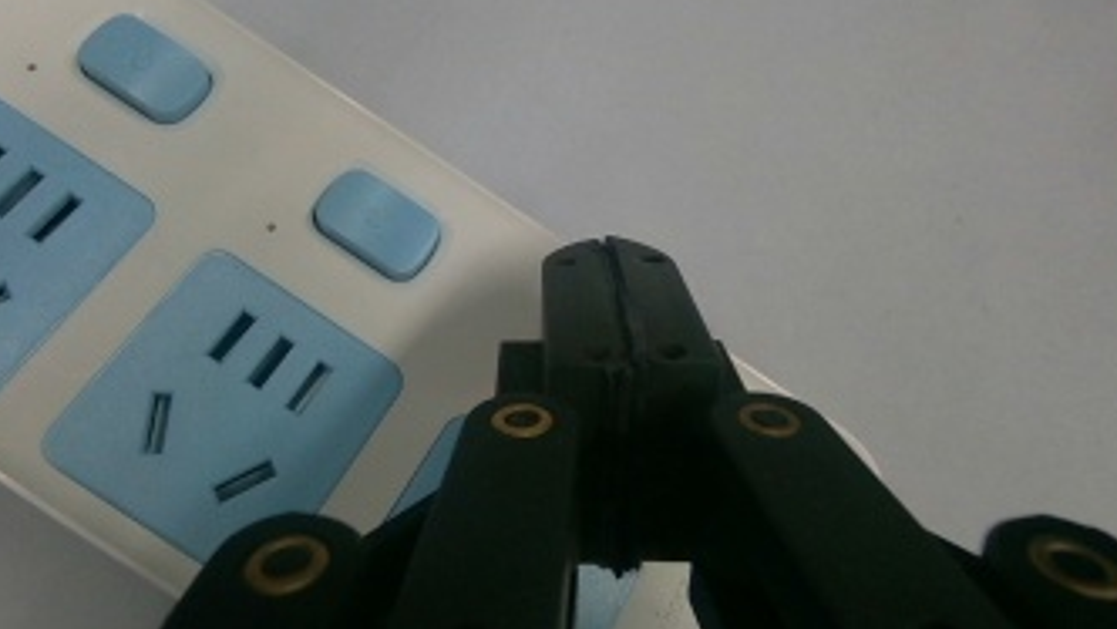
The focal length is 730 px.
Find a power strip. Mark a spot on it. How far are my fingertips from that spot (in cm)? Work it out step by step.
Where the fingertips would meet: pixel (597, 304), depth ≈ 11.4 cm
Power strip: pixel (179, 294), depth ≈ 10.2 cm
Forward = object depth − fingertip depth = 10.2 − 11.4 = -1.2 cm
Right of the fingertips ≈ -5.9 cm
Down from the fingertips ≈ -0.2 cm
Total distance = √(forward² + right² + down²) = √((-1.2)² + (-5.9)² + (-0.2)²) = 6.0 cm
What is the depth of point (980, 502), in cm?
15.1
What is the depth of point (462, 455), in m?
0.067
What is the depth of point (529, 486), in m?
0.062
